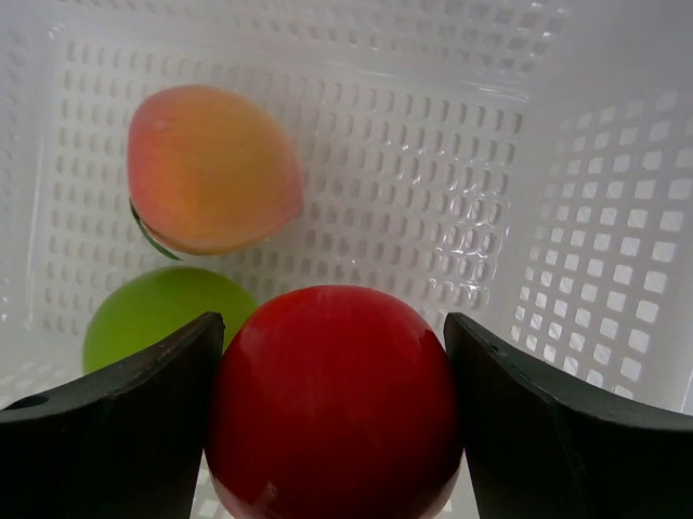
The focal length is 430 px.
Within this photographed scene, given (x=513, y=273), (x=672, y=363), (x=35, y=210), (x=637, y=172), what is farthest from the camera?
(x=35, y=210)

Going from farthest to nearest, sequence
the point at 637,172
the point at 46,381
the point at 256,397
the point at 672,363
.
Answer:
the point at 46,381 → the point at 637,172 → the point at 672,363 → the point at 256,397

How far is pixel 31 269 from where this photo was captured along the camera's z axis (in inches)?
9.76

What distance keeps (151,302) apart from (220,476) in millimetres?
101

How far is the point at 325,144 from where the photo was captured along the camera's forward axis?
22.7 centimetres

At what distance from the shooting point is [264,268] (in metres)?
0.238

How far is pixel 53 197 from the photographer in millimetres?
244

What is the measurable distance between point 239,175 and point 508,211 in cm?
13.9

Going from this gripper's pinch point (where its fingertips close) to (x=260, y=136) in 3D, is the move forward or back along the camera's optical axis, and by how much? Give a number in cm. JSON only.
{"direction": "forward", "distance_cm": 2.1}

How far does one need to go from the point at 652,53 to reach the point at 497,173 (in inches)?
3.28

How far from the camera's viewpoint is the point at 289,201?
0.610 feet

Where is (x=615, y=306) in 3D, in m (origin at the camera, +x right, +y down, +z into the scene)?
(0.100, 0.016, 0.156)

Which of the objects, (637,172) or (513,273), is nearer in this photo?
(637,172)

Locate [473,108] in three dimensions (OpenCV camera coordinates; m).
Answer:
(0.066, -0.080, 0.218)

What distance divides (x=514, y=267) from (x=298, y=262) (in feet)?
0.378

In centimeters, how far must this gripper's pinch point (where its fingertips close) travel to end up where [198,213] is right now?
6.8

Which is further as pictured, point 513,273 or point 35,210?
point 35,210

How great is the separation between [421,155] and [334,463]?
17.4 centimetres

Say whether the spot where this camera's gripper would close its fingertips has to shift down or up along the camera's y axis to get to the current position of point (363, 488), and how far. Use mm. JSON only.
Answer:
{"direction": "down", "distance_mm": 26}

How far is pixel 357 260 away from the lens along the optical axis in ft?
0.763

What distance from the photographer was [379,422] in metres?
0.091

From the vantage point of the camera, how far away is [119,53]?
9.10 inches

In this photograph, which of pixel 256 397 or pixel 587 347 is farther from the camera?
pixel 587 347

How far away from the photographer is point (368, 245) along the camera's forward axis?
23.1 cm

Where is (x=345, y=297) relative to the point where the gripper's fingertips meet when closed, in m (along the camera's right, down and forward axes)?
(0.004, -0.011, -0.036)

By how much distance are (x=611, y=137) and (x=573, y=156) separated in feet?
0.071

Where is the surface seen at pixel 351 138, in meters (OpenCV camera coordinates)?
(0.003, -0.066, 0.226)
